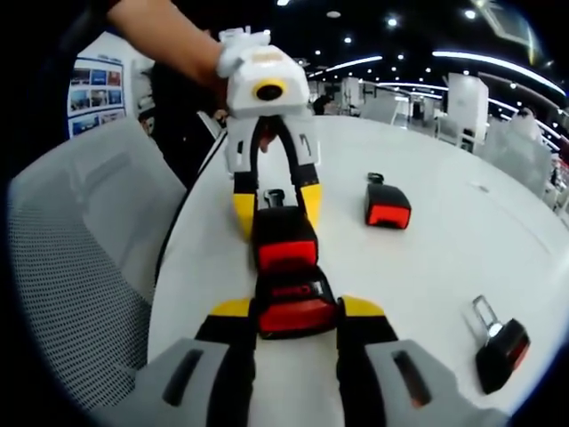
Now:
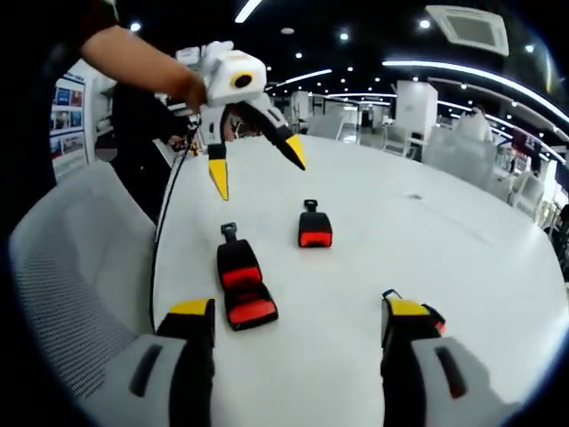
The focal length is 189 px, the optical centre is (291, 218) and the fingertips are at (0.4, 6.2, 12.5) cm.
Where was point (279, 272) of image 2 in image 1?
[341, 252]
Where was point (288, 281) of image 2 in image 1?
[353, 265]
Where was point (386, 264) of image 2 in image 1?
[469, 260]
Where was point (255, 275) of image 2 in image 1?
[309, 253]
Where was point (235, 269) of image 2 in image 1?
[279, 241]
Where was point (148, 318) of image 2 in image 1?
[151, 293]
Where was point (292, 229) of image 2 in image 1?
[355, 203]
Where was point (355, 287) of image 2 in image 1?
[438, 287]
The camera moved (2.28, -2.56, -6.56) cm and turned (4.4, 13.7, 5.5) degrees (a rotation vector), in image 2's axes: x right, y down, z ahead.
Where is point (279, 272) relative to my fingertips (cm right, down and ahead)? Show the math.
Match in image 1: (341, 252)
Lens distortion: too large to triangulate
Estimated depth ≈ 23.6 cm
Right of the camera ≈ -1.5 cm
Down from the camera ≈ 6.9 cm
From the fingertips = (right, down, depth) − fingertips = (-1.5, 6.9, 23.6) − (0.4, 6.2, 12.5) = (-1.9, 0.7, 11.1) cm
Between the fingers? no
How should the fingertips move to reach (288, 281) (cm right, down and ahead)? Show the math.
Match in image 1: (353, 265)
Lens distortion: too large to triangulate
Estimated depth ≈ 22.2 cm
Right of the camera ≈ -0.3 cm
Down from the camera ≈ 7.7 cm
From the fingertips = (right, down, depth) − fingertips = (-0.3, 7.7, 22.2) − (0.4, 6.2, 12.5) = (-0.7, 1.5, 9.7) cm
Between the fingers? no
